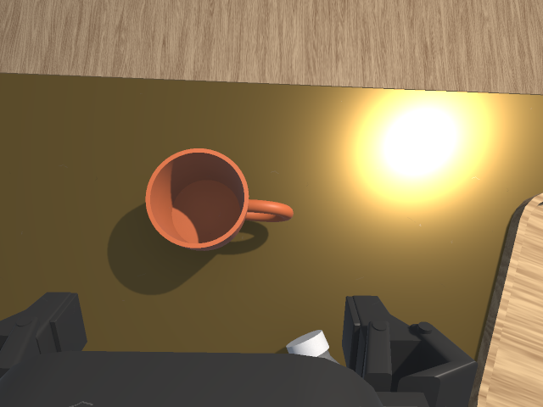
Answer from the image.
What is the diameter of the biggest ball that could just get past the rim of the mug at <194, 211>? around 6.7 centimetres
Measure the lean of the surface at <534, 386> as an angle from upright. around 90 deg
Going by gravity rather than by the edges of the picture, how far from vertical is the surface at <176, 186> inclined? around 6 deg
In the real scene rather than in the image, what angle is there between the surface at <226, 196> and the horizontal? around 0 deg
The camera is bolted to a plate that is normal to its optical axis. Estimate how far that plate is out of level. around 12 deg
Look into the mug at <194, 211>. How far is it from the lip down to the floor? around 6.2 centimetres
